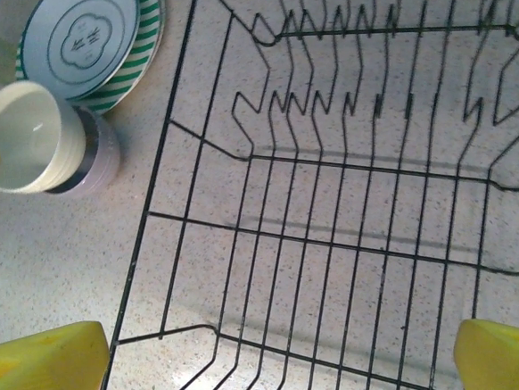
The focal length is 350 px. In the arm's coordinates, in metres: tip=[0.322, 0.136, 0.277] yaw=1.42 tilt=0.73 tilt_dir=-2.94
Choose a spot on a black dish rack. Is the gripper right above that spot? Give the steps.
Black dish rack: at (340, 166)
Spot straight below the gripper: (359, 301)
Error right in the image ≈ -0.010 m
Error up in the image ≈ 0.132 m
Image right, in the arm's axes = (cos(yaw), sin(yaw)) = (cos(1.42), sin(1.42)) = (0.150, 0.989)
Image up, in the arm's axes = (-sin(yaw), cos(yaw)) = (-0.989, 0.150)
Move = error right * image right + error up * image up = -0.010 * (0.150, 0.989) + 0.132 * (-0.989, 0.150) = (-0.132, 0.010) m
New position = tip + move = (0.322, 0.136) + (-0.132, 0.010) = (0.190, 0.146) m
Length of the move = sqrt((-0.132)^2 + 0.010^2) = 0.132 m
Lined up (within 0.02 m)? 0.132 >= 0.02, so no
